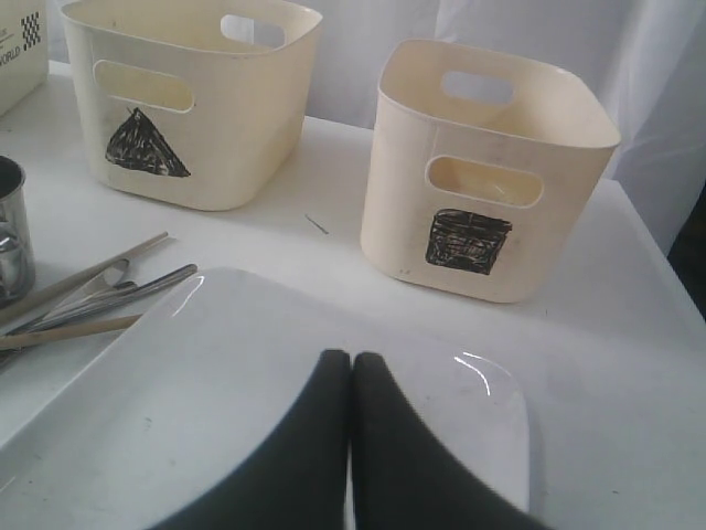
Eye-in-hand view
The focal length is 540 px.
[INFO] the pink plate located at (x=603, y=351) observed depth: No pink plate in view
[INFO] the plate located at (x=167, y=388) distance from lens: 337 mm
